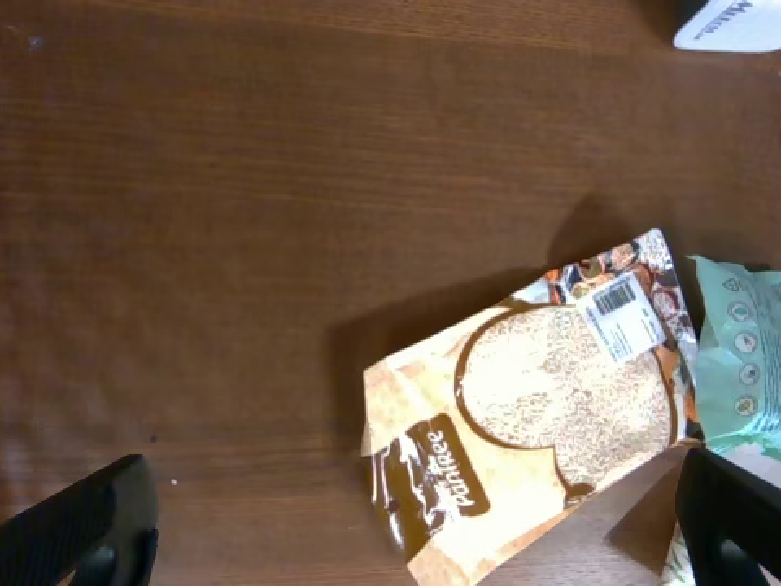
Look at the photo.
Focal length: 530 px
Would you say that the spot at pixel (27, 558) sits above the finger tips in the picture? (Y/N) N.
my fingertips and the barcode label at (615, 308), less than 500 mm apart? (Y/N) Y.
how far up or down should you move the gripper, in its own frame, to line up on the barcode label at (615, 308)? In gripper coordinates, the vertical correction needed to align with the barcode label at (615, 308) is 3.2 in down.
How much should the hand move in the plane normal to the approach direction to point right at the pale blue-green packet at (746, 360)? To line the gripper up with the pale blue-green packet at (746, 360) in its own frame, it should move 7.4 in to the right and 3.8 in down.
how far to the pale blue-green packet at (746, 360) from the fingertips The gap between the jaw tips and the pale blue-green packet at (746, 360) is about 11.1 in.
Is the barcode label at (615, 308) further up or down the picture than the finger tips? In the picture, the barcode label at (615, 308) appears further up.
